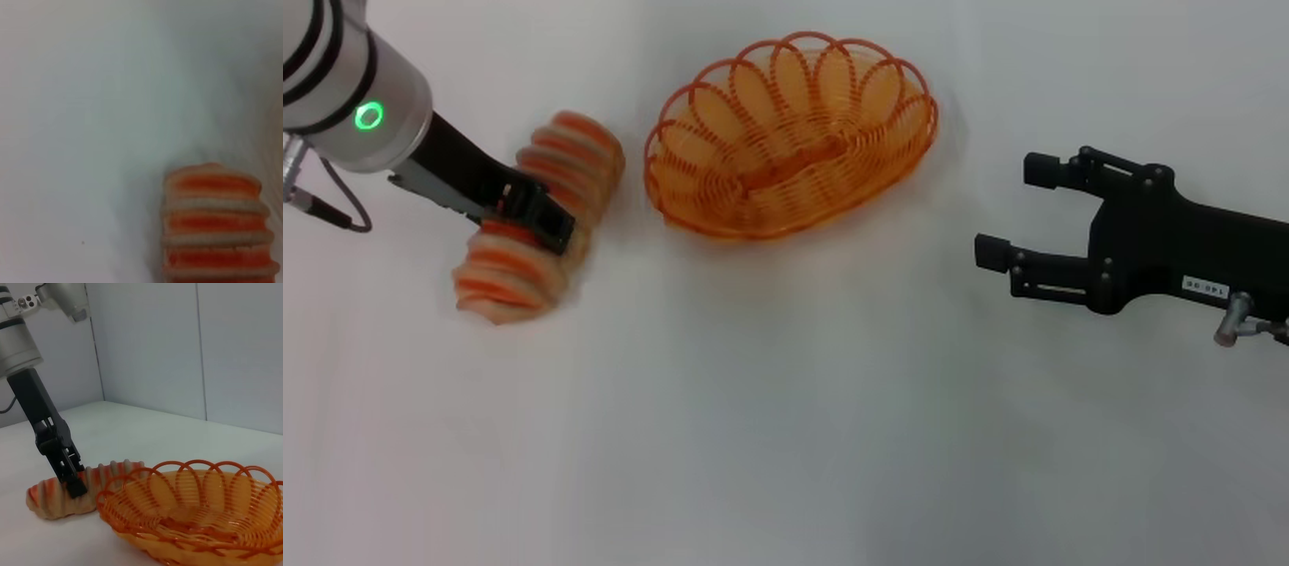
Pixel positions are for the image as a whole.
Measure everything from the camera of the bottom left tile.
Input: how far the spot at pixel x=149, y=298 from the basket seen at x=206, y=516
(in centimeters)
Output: Close to 51.6cm.
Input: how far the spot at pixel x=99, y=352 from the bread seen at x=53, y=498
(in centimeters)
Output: Close to 63.9cm.
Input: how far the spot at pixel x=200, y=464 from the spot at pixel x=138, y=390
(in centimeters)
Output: Close to 40.0cm.
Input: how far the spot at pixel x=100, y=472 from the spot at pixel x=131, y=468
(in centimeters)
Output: Close to 3.8cm.
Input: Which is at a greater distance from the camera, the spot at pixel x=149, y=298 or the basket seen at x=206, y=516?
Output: The more distant is the spot at pixel x=149, y=298.
